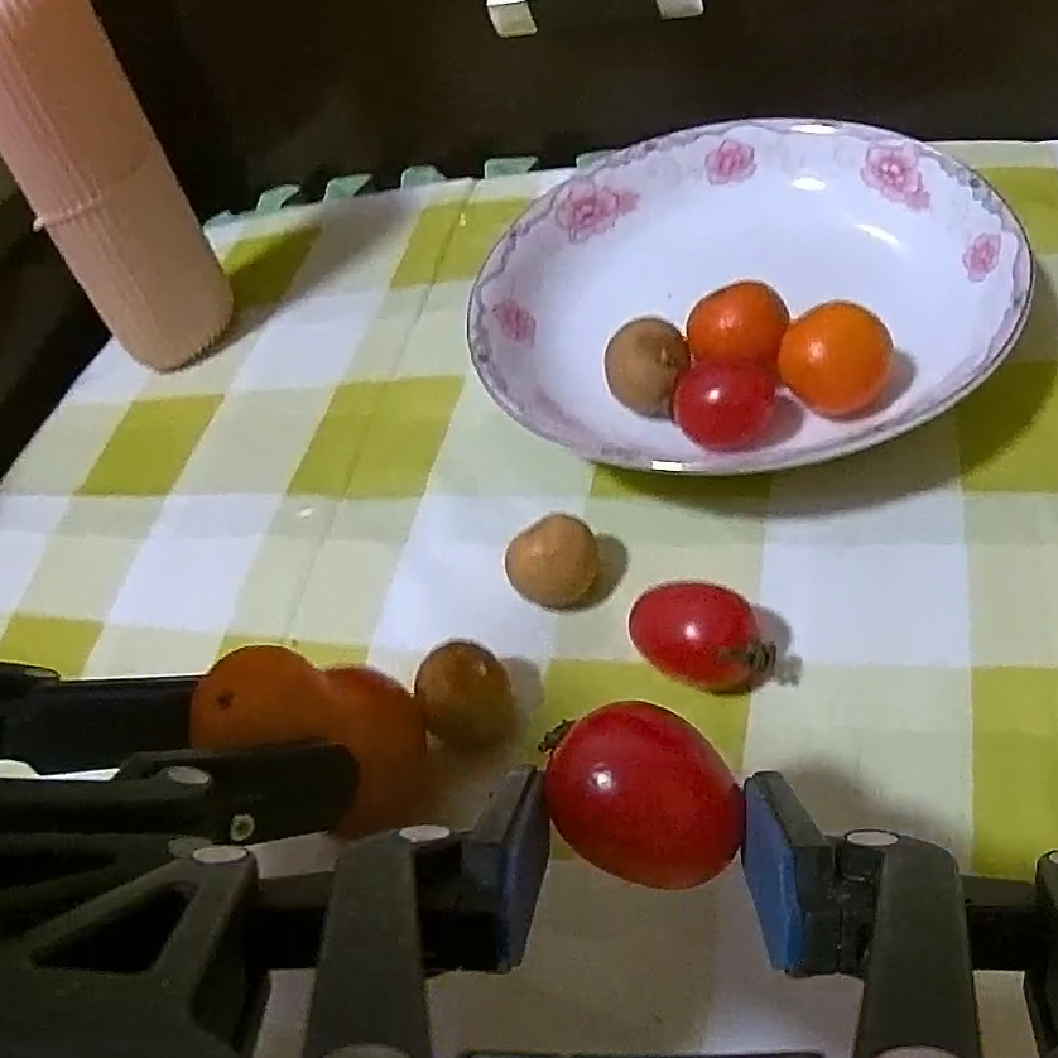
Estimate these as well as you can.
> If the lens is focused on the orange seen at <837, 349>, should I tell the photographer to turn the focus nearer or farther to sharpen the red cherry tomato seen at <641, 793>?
nearer
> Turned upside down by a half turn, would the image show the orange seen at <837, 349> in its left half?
yes
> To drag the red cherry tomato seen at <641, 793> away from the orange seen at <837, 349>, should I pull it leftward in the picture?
yes
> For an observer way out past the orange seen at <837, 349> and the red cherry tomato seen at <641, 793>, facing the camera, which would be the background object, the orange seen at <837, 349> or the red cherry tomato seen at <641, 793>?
the red cherry tomato
